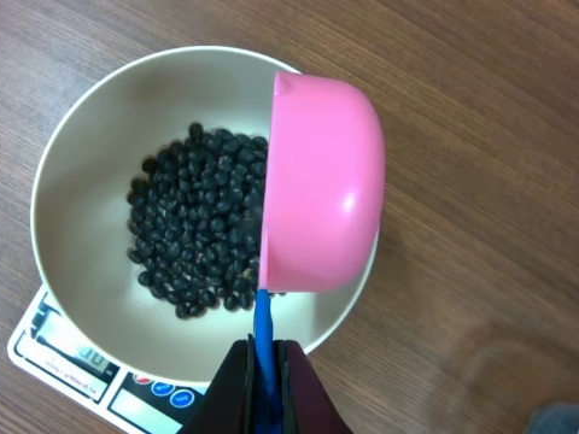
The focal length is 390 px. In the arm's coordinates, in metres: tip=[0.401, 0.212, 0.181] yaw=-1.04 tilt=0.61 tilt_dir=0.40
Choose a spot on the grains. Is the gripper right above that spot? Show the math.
Grains: at (193, 235)
Where the gripper would land: (246, 314)
Offset right in the image ≈ -0.033 m
Offset up in the image ≈ 0.048 m
Image right, in the arm's axes = (cos(yaw), sin(yaw)) = (cos(-1.04), sin(-1.04)) = (0.506, -0.862)
Image up, in the arm's axes = (-sin(yaw), cos(yaw)) = (0.862, 0.506)
Move = offset right × image right + offset up × image up = -0.033 × (0.506, -0.862) + 0.048 × (0.862, 0.506) = (0.025, 0.053) m
Goal = tip + move = (0.401, 0.212) + (0.025, 0.053) = (0.426, 0.265) m
Length of the move = √(0.025² + 0.053²) = 0.059 m
Lined up (within 0.02 m)? 0.059 ≥ 0.02, so no
